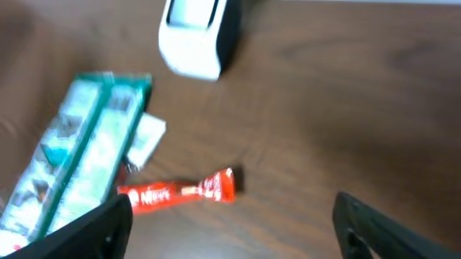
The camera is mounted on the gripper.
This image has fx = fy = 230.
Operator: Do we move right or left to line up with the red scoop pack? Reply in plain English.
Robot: My answer: left.
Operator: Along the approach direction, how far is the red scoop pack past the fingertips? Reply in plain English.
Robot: 5.7 inches in the pointing direction.
